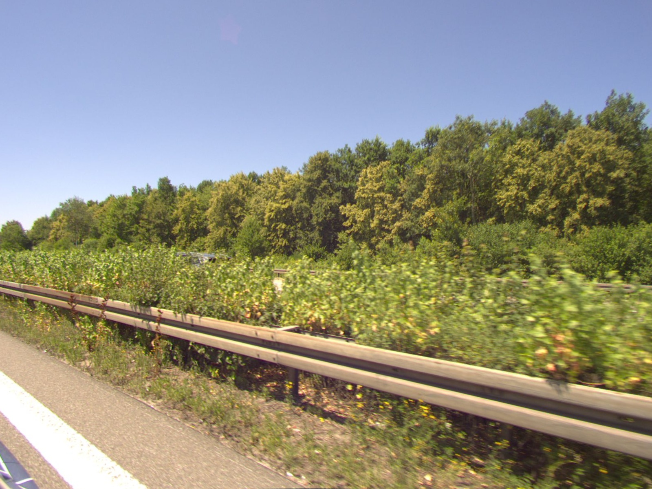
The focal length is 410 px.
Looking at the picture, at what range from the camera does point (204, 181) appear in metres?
71.8

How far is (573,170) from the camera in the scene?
33.8 metres

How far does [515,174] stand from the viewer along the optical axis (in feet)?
115

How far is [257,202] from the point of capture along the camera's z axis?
55039 millimetres

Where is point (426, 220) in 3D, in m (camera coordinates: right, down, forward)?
(9.69, -2.27, 39.48)

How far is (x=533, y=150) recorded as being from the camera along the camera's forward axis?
3583 centimetres

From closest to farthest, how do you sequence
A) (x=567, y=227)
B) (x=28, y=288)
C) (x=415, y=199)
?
1. (x=28, y=288)
2. (x=567, y=227)
3. (x=415, y=199)

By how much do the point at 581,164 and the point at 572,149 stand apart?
1.82m

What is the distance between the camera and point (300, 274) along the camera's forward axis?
14.3ft

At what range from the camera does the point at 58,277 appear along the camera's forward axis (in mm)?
7441

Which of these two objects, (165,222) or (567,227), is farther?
(165,222)

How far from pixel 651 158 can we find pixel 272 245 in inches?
1598

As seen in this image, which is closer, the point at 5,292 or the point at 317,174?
the point at 5,292

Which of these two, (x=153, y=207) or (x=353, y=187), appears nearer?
(x=353, y=187)

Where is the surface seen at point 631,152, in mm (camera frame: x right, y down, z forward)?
(25731, -7578, 35104)

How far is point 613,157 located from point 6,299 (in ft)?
124

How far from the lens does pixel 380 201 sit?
1731 inches

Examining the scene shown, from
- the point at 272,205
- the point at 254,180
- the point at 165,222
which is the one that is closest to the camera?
the point at 272,205

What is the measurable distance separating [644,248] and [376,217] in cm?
2843

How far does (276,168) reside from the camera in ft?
185

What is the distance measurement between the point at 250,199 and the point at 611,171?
1664 inches

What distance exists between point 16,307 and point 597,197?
36.2 m

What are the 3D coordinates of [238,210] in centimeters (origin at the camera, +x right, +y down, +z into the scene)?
(-1271, -482, 5845)
